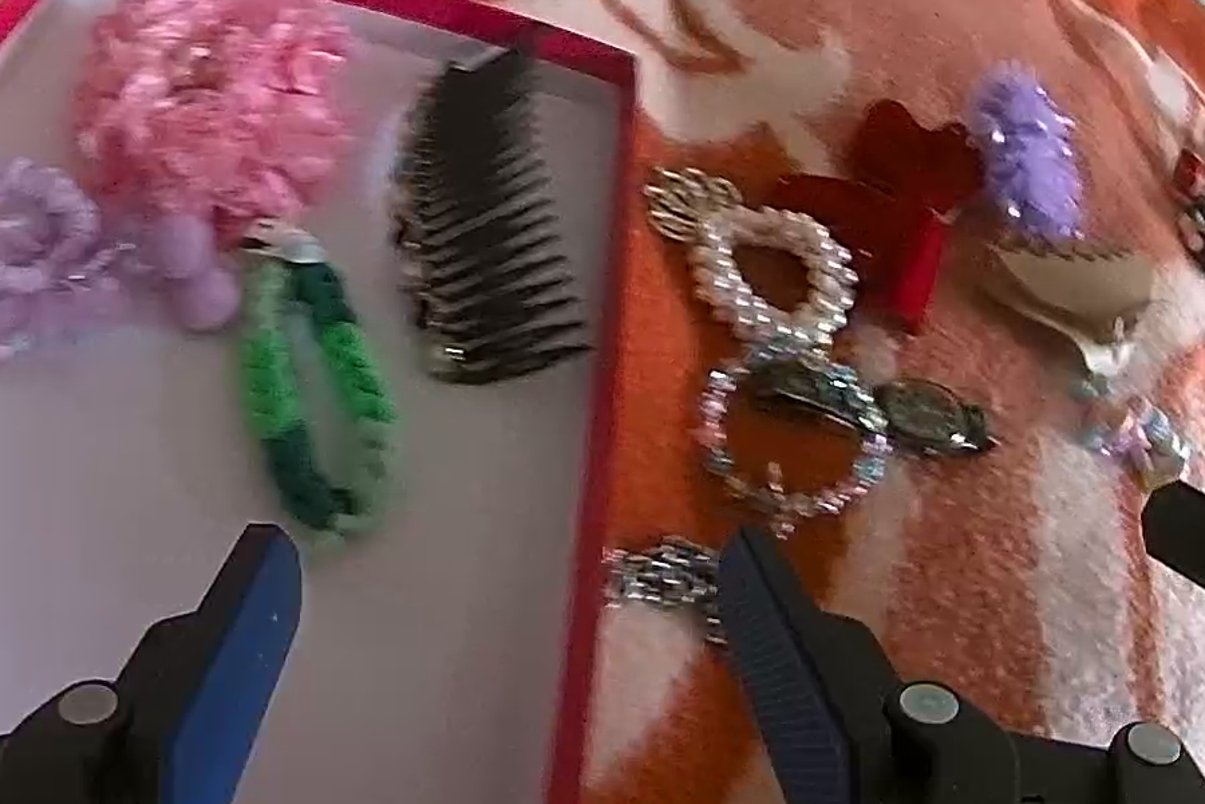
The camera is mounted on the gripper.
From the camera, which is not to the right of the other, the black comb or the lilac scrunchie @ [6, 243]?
The lilac scrunchie
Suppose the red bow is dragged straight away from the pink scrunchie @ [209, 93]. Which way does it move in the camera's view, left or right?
Right
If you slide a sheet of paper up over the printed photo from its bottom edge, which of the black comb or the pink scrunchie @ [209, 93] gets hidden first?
The black comb
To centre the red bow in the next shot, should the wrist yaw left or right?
Right
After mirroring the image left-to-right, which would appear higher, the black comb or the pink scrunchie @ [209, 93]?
The pink scrunchie
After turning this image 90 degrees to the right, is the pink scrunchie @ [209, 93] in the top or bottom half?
Top
